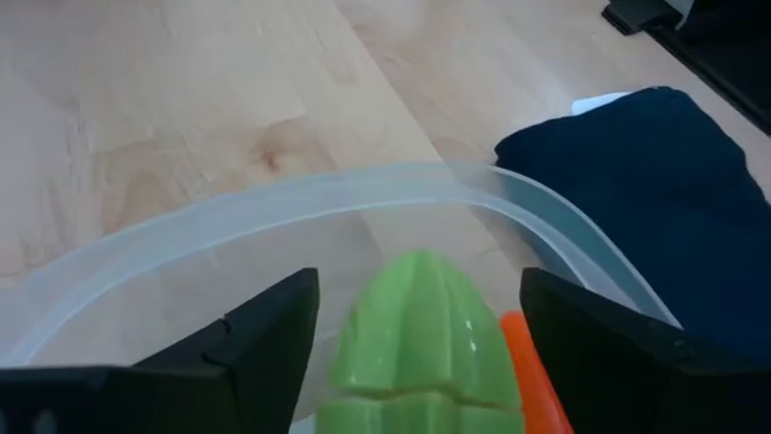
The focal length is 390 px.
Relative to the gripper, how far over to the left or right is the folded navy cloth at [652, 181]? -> 107 mm right.
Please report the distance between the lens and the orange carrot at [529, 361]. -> Estimated at 108 mm.
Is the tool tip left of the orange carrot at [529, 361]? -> Yes
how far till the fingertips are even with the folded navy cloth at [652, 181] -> Estimated 72 mm.
